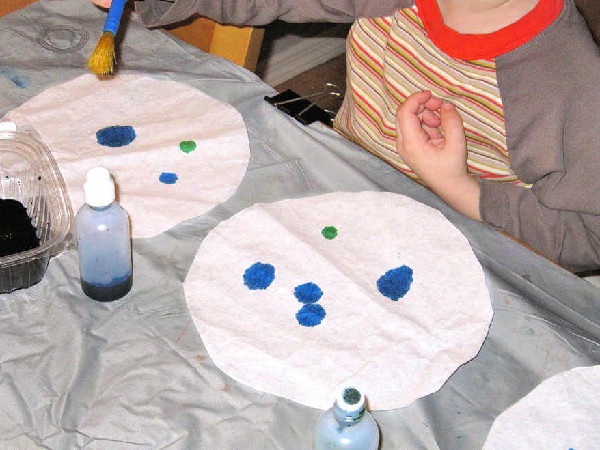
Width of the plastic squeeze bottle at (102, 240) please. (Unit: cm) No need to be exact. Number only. 4
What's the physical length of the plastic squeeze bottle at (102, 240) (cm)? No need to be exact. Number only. 10
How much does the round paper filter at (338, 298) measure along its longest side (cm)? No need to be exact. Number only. 24
